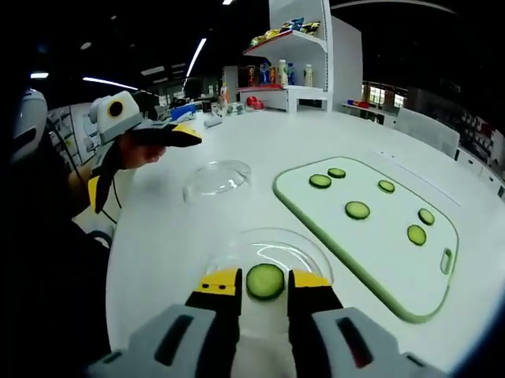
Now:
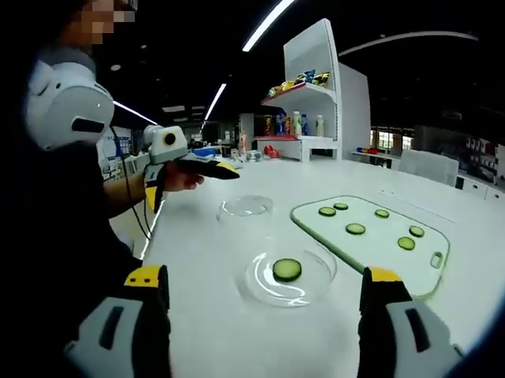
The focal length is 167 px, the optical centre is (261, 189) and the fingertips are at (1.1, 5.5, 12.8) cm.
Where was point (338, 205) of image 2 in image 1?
[333, 171]
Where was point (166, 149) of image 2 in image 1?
[114, 122]
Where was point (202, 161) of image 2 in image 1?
[158, 127]
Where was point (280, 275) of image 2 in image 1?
[255, 291]
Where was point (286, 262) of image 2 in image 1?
[264, 271]
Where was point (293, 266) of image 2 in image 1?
[274, 279]
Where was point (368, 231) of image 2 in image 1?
[372, 214]
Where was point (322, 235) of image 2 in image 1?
[313, 221]
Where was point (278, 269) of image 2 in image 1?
[253, 282]
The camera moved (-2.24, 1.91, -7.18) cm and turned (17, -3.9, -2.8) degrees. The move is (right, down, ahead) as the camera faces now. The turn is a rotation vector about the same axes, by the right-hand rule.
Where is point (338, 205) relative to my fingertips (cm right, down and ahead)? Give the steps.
Same point in image 1: (333, 171)
Lens distortion: too large to triangulate
Estimated depth ~ 31.4 cm
Right of the camera ~ 15.5 cm
Down from the camera ~ 3.1 cm
From the fingertips = (right, down, depth) - fingertips = (15.5, 3.1, 31.4) - (1.1, 5.5, 12.8) = (14.4, -2.4, 18.6) cm
Between the fingers? no
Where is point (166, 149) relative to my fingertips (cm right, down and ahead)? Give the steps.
Same point in image 1: (114, 122)
Lens distortion: too large to triangulate
Estimated depth ~ 26.8 cm
Right of the camera ~ -17.7 cm
Down from the camera ~ -7.6 cm
From the fingertips = (right, down, depth) - fingertips = (-17.7, -7.6, 26.8) - (1.1, 5.5, 12.8) = (-18.8, -13.1, 14.0) cm
Between the fingers? no
